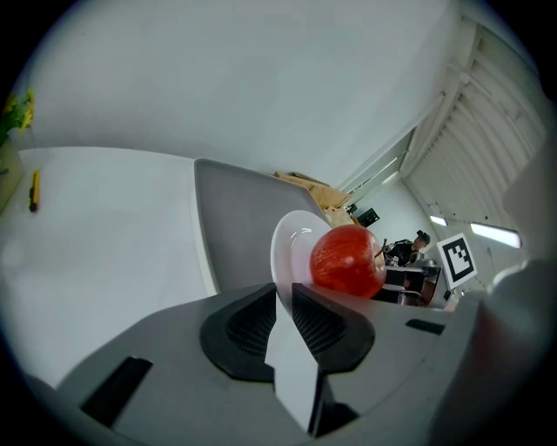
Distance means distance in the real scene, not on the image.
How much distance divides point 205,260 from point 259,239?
4.33 inches

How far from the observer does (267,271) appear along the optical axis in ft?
0.684

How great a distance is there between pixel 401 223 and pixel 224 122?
553.3 cm

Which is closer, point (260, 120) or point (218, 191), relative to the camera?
point (218, 191)

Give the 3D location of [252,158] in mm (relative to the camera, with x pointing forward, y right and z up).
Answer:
(508, -119, 264)

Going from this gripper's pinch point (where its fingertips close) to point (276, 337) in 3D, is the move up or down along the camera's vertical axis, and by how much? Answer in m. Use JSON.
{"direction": "down", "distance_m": 0.110}

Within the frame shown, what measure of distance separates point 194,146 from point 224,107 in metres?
0.153

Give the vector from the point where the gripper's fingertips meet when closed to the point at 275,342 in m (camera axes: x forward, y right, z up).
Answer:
(0.034, -0.016, -0.115)

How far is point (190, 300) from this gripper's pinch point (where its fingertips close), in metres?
0.120

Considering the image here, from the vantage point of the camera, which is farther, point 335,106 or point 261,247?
point 335,106

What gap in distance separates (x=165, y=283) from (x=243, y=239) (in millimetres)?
126

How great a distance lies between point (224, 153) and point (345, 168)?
3.335ft

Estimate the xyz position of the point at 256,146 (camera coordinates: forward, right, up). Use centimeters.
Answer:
(46.6, -9.8, 29.2)

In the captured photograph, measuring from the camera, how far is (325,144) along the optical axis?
0.638m

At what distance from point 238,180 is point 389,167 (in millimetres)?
3621

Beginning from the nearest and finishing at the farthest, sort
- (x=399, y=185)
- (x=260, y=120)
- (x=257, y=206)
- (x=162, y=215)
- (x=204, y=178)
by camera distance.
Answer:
(x=162, y=215) → (x=204, y=178) → (x=257, y=206) → (x=260, y=120) → (x=399, y=185)

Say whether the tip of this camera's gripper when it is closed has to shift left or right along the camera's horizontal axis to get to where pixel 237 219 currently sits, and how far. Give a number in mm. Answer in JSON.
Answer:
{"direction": "left", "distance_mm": 86}

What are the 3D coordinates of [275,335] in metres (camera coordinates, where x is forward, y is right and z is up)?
(0.150, -0.009, -0.161)

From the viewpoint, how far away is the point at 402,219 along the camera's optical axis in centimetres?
364.6

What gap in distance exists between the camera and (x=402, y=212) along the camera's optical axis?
3.647m

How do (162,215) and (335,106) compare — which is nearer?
(162,215)

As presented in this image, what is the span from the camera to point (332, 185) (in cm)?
125.4

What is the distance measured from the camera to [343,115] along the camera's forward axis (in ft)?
1.614

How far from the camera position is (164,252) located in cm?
13.1

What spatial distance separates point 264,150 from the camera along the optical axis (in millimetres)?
501

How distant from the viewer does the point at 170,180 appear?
0.613 feet

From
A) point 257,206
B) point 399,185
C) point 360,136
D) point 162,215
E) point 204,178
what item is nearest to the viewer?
point 162,215
